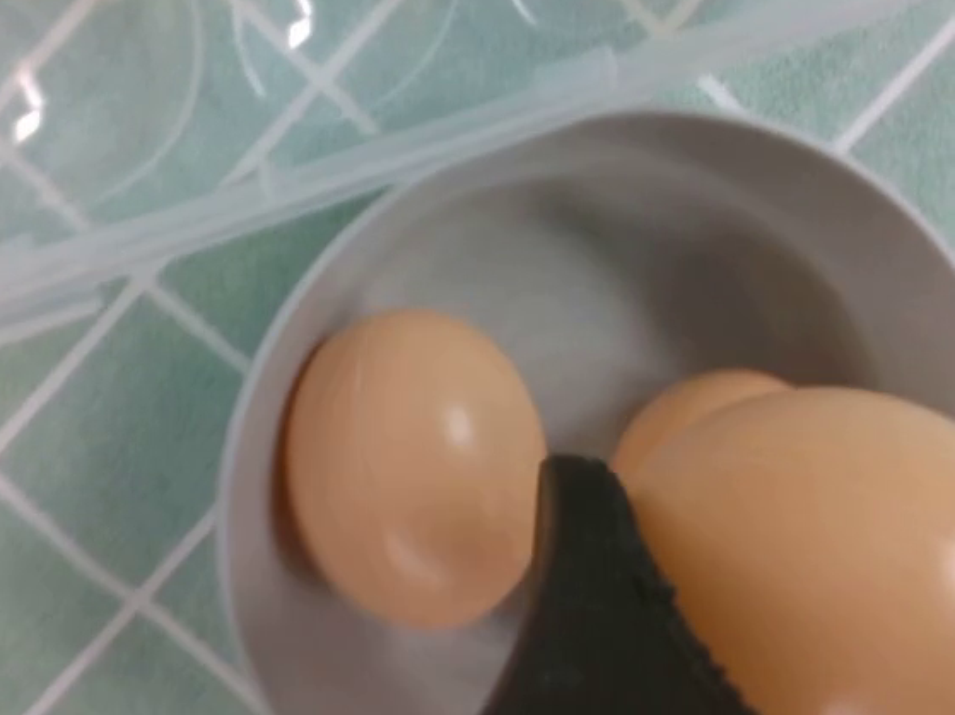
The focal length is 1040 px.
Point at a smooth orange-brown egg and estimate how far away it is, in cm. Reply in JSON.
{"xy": [414, 427], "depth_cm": 16.1}
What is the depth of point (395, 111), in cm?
19.0
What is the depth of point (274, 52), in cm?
18.9
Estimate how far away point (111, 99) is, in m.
0.19
